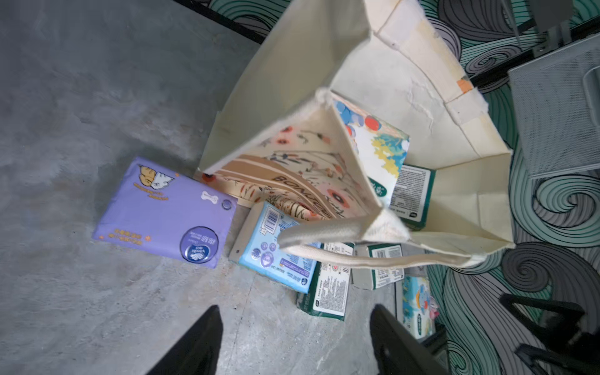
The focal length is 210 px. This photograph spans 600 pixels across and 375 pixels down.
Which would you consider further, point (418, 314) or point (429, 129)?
point (418, 314)

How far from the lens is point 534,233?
566mm

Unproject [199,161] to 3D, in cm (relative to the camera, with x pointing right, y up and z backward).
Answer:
(-15.8, 4.6, -34.4)

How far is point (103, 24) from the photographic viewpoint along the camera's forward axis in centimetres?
30.1

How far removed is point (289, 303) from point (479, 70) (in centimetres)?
83.9

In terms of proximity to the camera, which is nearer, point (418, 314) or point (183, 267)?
point (183, 267)

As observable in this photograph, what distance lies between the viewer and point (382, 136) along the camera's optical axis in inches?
9.08

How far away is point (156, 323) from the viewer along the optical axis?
28.0 cm

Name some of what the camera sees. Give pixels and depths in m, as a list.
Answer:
- purple pack (165, 211): 0.258 m

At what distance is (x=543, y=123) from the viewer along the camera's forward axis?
53.4 centimetres

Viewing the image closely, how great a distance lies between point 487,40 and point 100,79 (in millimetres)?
837

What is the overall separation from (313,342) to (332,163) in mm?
391

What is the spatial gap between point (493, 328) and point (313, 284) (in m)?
0.657

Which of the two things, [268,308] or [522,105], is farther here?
[522,105]

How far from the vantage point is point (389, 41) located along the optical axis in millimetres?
206

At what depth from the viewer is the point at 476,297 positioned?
0.661 meters

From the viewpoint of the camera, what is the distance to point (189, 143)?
340 millimetres

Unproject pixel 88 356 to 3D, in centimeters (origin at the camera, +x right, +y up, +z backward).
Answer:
(-24.0, -17.8, -24.2)
